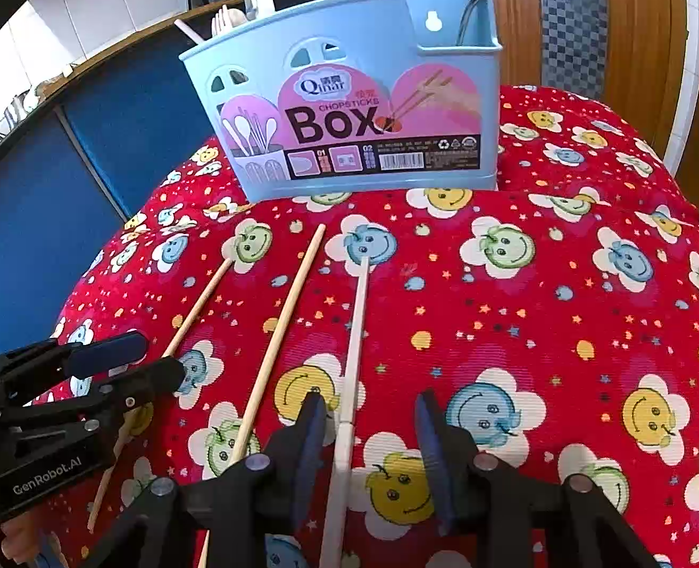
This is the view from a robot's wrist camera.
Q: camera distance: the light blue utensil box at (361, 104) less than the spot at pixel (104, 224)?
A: yep
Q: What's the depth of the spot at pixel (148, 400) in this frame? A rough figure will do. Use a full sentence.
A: From where the picture was taken, the spot at pixel (148, 400) is about 0.13 meters away.
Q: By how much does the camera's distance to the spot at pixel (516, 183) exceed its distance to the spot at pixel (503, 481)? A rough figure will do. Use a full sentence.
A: The camera's distance to the spot at pixel (516, 183) is greater than its distance to the spot at pixel (503, 481) by 0.15 meters.
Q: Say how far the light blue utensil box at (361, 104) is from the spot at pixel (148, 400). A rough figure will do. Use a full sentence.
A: The actual distance between the light blue utensil box at (361, 104) and the spot at pixel (148, 400) is close to 0.19 meters.
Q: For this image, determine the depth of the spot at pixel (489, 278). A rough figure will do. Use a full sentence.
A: The spot at pixel (489, 278) is at a depth of 0.15 meters.
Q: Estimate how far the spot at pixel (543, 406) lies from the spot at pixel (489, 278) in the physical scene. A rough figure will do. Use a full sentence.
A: The spot at pixel (489, 278) and the spot at pixel (543, 406) are 0.07 meters apart.
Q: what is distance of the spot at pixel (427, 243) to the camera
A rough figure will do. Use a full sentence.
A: The camera sees the spot at pixel (427, 243) at a depth of 0.17 meters.
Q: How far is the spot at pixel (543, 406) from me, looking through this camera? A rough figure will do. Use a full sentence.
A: The spot at pixel (543, 406) lies at roughly 0.10 meters from the camera.
